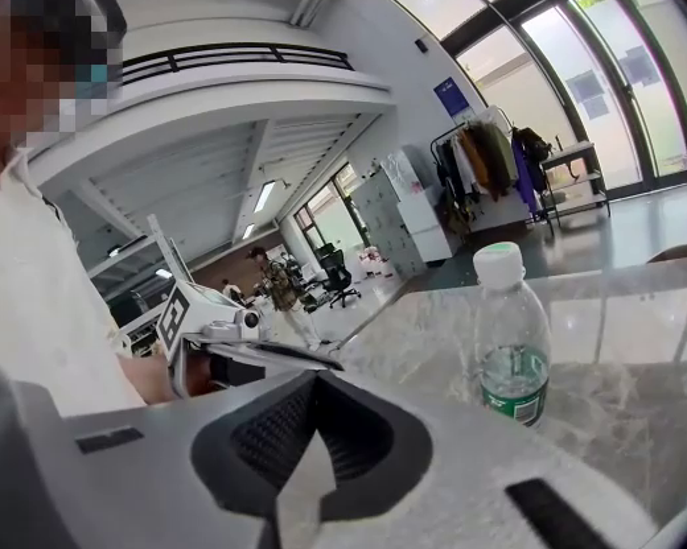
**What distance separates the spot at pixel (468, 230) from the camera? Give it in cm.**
About 250.2 cm.

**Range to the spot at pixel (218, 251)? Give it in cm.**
About 402.0 cm.

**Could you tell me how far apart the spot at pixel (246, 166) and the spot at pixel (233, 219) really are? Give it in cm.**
About 170.0 cm.

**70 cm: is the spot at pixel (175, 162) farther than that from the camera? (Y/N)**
Y.

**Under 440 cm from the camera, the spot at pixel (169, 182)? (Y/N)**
Y.

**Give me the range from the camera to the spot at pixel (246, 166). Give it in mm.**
About 2583 mm.

